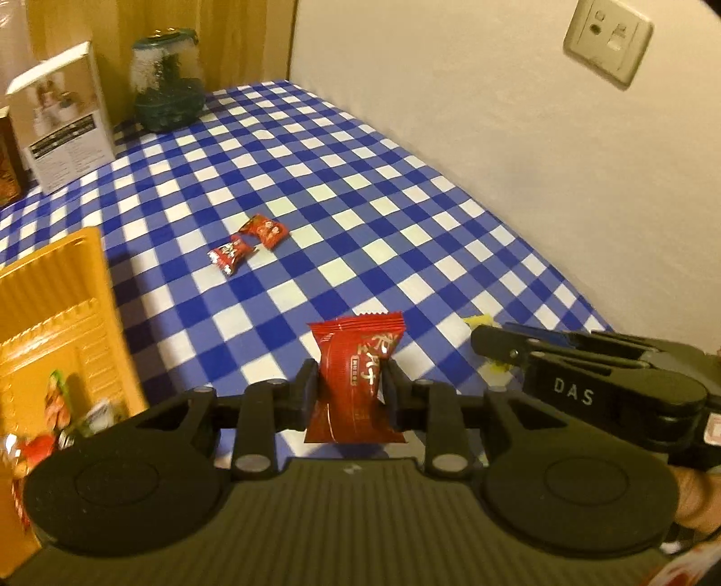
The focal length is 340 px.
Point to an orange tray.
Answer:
(50, 325)

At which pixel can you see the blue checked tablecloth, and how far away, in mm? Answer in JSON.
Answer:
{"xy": [343, 180], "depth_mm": 423}

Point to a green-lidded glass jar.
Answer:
(167, 86)

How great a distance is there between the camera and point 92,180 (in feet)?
1.192

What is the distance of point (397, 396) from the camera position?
0.106 meters

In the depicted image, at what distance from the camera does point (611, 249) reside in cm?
30.8

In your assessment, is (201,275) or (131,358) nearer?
(131,358)

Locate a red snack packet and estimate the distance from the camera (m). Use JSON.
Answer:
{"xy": [356, 374], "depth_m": 0.142}

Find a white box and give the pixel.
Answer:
[59, 117]

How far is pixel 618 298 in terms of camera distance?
0.321 m

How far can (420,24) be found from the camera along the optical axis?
362mm

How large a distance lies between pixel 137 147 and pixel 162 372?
0.390 metres

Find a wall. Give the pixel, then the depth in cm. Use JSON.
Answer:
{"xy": [496, 135], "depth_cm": 37.3}

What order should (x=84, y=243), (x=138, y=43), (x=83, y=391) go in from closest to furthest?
(x=83, y=391) < (x=84, y=243) < (x=138, y=43)

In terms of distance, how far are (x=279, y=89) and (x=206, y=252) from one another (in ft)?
1.515

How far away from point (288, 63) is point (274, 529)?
0.789 metres

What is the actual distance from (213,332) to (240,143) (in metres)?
0.315

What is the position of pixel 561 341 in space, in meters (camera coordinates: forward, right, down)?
(0.177, 0.130, 0.035)

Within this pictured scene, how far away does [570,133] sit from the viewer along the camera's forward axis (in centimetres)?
29.2

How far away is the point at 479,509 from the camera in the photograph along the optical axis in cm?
4.5

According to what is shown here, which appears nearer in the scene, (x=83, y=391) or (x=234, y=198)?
(x=83, y=391)

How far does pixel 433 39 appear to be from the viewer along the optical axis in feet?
1.188

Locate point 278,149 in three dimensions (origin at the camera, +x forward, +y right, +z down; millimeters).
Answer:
(450, -105, -195)
